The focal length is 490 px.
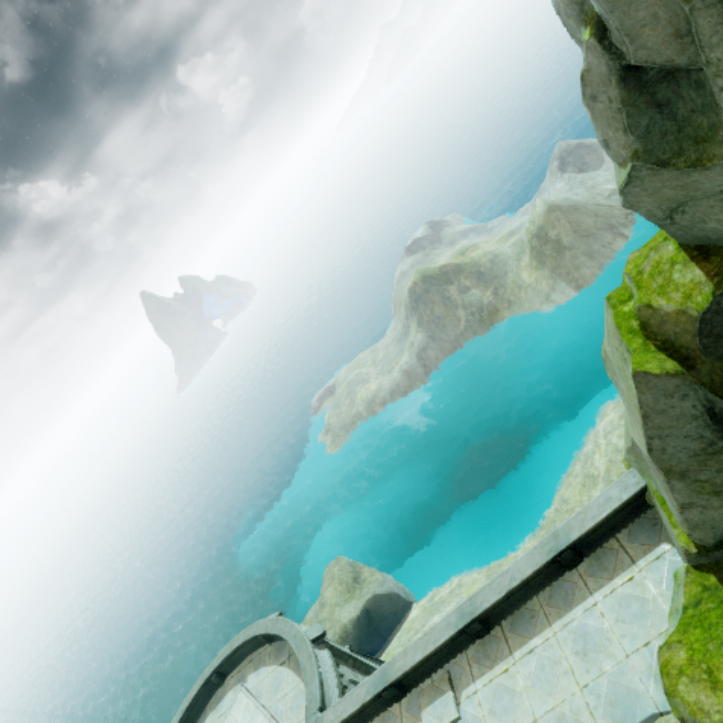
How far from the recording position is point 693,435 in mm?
9805

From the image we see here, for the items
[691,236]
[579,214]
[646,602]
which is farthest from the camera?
[579,214]

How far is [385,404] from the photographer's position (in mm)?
53990

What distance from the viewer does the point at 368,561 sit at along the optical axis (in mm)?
43666

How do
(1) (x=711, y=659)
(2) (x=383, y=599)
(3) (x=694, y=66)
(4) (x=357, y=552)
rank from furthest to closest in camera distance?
(4) (x=357, y=552)
(2) (x=383, y=599)
(1) (x=711, y=659)
(3) (x=694, y=66)

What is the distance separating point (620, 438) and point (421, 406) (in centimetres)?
2428

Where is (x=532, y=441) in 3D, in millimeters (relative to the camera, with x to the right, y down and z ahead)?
(13844, 6301, 39050)

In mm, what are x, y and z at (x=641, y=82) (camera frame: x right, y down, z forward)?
(3880, -3857, 6355)

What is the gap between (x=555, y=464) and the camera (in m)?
31.6

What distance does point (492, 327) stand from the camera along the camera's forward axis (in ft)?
153

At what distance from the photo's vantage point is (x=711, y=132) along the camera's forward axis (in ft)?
20.5

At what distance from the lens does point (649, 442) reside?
33.7 ft

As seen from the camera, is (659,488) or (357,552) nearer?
(659,488)

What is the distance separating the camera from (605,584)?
44.5 feet

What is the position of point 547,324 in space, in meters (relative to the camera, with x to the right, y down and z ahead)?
(16.11, -3.30, 41.15)

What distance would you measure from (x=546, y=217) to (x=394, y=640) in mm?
34853

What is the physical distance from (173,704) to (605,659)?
66531 millimetres

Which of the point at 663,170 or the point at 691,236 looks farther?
the point at 691,236

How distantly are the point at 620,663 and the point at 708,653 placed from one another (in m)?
2.46

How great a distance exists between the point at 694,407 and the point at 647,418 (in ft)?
2.88

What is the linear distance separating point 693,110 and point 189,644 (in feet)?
246

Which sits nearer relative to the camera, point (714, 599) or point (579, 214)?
point (714, 599)

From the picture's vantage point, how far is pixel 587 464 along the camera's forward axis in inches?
1128
